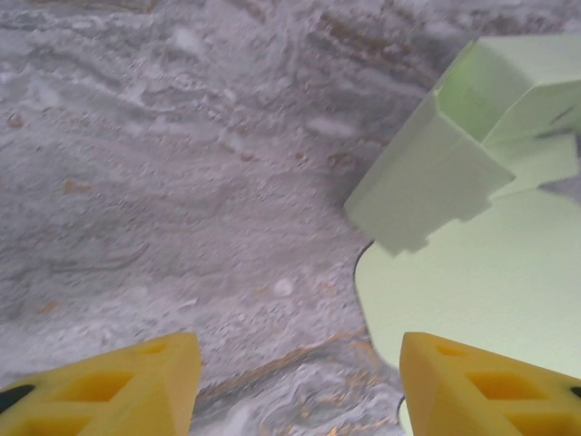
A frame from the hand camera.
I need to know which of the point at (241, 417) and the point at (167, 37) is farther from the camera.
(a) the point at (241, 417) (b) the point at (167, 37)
(b) the point at (167, 37)
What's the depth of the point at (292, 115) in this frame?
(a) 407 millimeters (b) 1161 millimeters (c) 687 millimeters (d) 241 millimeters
(d) 241 millimeters
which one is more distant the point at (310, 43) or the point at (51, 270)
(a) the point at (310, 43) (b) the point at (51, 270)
(a) the point at (310, 43)
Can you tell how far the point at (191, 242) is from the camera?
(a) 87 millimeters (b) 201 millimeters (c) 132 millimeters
(b) 201 millimeters
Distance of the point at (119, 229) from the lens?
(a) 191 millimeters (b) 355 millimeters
(a) 191 millimeters
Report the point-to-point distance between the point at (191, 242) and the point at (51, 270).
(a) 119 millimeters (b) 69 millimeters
(b) 69 millimeters
